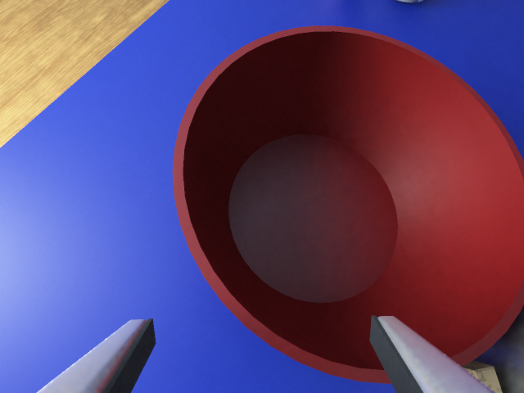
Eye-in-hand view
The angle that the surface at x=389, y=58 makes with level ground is 87°.
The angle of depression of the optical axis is 70°.
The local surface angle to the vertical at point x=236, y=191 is 89°.
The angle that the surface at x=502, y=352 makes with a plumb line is 2°.
